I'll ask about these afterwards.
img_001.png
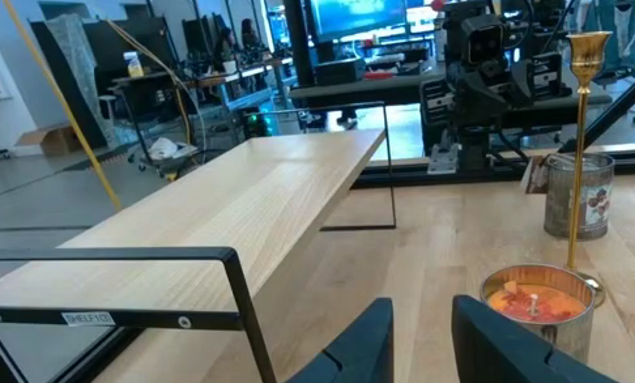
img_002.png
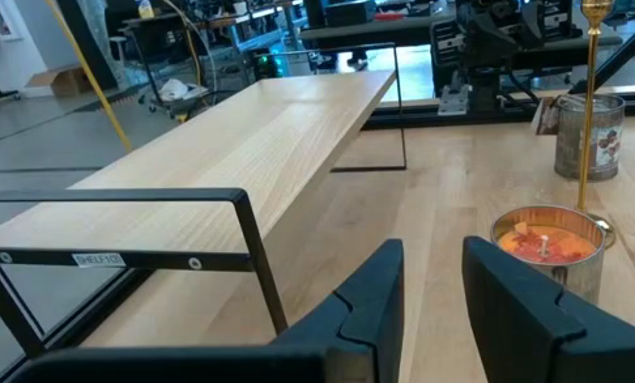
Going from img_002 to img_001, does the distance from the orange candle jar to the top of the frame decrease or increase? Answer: increase
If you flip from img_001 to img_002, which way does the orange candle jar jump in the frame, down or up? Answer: up
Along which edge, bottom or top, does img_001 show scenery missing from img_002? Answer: top
